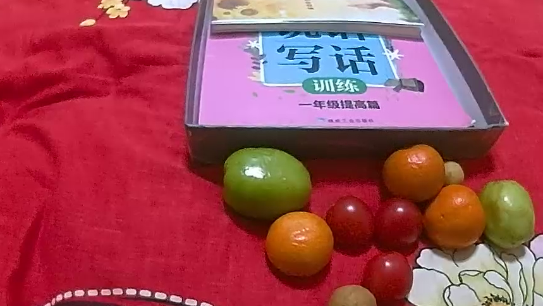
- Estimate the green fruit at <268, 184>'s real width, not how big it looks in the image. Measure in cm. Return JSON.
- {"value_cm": 5.1}
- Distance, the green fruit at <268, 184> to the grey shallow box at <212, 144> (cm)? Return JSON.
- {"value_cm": 4.6}
